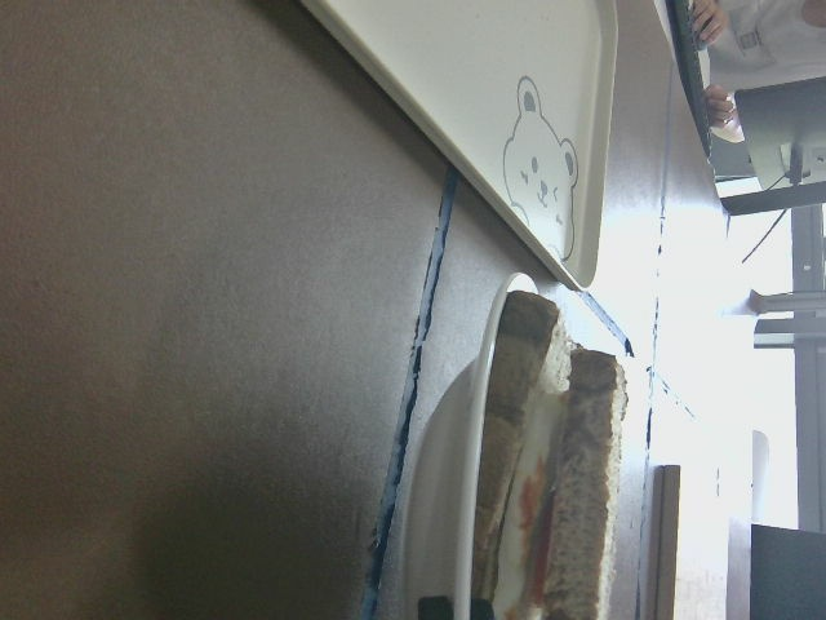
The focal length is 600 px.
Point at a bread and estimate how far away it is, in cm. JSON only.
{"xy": [589, 490], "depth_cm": 17.3}
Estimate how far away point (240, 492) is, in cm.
18.7
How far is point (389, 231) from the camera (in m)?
0.254
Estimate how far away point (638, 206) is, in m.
0.572
